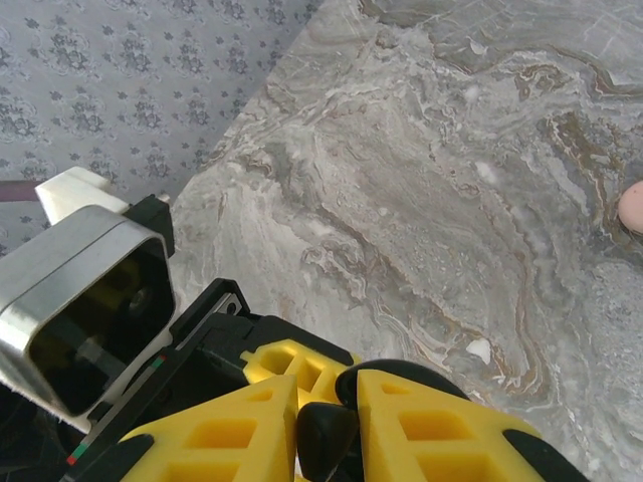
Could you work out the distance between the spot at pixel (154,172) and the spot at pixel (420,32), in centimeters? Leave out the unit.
47.8
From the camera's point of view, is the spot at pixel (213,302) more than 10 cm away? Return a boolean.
True
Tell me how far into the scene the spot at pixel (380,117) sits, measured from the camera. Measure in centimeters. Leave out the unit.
50.6
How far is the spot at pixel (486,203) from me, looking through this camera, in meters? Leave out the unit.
0.387
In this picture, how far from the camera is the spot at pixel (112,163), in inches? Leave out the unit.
24.5
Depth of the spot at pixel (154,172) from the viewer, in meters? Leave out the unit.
0.675
